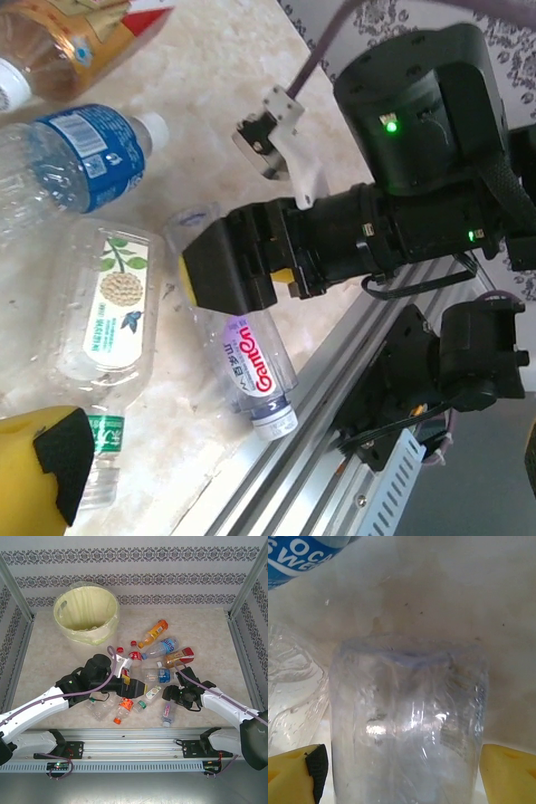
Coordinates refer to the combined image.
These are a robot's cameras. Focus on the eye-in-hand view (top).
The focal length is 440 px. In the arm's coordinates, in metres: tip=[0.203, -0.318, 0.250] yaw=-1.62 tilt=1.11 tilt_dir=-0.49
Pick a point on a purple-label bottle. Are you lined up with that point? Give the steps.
Purple-label bottle: pixel (251, 374)
Spot straight below the gripper: (41, 473)
Gap right in the picture ≈ 0.107 m
Gap up in the picture ≈ 0.068 m
Picture right, in the arm's axes = (cos(yaw), sin(yaw)) = (cos(-1.62), sin(-1.62)) = (-0.049, -0.999)
Picture up, in the arm's axes = (-sin(yaw), cos(yaw)) = (0.999, -0.049)
Move = gap right × picture right + gap up × picture up = 0.107 × (-0.049, -0.999) + 0.068 × (0.999, -0.049) = (0.063, -0.110) m
New position = tip + move = (0.203, -0.318) + (0.063, -0.110) = (0.266, -0.428) m
Distance to move = √(0.063² + (-0.110)²) = 0.127 m
Lined up (within 0.02 m)? 0.127 ≥ 0.02, so no
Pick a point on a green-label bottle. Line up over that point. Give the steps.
Green-label bottle: pixel (112, 307)
Spot straight below the gripper: (41, 473)
Gap right in the picture ≈ 0.001 m
Gap up in the picture ≈ 0.085 m
Picture right, in the arm's axes = (cos(yaw), sin(yaw)) = (cos(-1.62), sin(-1.62)) = (-0.049, -0.999)
Picture up, in the arm's axes = (-sin(yaw), cos(yaw)) = (0.999, -0.049)
Move = gap right × picture right + gap up × picture up = 0.001 × (-0.049, -0.999) + 0.085 × (0.999, -0.049) = (0.085, -0.005) m
New position = tip + move = (0.203, -0.318) + (0.085, -0.005) = (0.288, -0.323) m
Distance to move = √(0.085² + (-0.005)²) = 0.085 m
Already lined up (within 0.02 m)? 0.085 ≥ 0.02, so no
